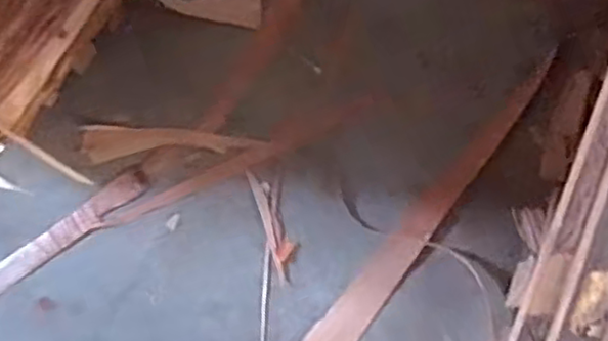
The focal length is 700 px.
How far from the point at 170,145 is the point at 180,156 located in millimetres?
28

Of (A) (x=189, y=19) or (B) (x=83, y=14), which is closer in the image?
(B) (x=83, y=14)

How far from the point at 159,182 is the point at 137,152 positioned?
7.0 centimetres

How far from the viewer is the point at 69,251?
125.0cm

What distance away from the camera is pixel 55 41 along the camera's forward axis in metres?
1.130

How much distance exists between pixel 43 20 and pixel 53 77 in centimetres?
12.8

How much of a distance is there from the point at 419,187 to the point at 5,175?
0.738 meters

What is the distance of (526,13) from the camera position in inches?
53.36

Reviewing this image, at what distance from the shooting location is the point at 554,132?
4.363 feet

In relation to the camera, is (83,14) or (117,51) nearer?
(83,14)

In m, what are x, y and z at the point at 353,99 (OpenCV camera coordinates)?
(0.090, -0.128, 1.267)

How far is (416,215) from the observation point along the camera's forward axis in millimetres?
1262

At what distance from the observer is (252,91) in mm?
1303

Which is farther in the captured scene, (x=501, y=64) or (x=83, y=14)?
(x=501, y=64)

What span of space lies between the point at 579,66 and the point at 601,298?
85.3 centimetres

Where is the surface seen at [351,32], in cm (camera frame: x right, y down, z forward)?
(8.8, -25.4, 128.4)

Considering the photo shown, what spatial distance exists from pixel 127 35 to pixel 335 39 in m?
0.392

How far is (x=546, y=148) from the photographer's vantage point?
4.349 feet

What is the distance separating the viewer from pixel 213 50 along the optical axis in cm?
131.5

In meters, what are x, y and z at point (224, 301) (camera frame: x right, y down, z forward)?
(-0.139, 0.229, 1.244)

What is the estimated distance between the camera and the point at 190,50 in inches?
51.91
